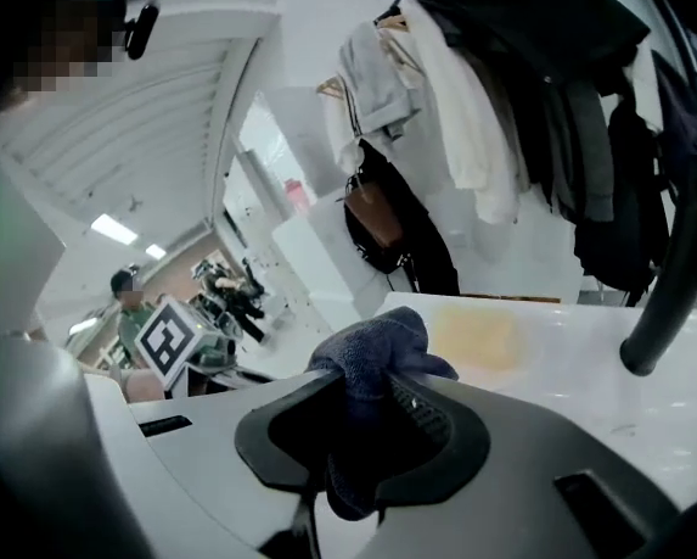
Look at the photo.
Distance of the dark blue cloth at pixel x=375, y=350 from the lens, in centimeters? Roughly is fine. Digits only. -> 10
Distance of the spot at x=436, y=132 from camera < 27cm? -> Nope.
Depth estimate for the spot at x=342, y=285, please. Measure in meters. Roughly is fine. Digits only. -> 0.95
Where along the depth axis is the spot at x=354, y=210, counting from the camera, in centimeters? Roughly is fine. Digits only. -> 72
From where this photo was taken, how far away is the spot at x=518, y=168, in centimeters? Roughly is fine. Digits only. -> 42
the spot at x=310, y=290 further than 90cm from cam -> Yep.
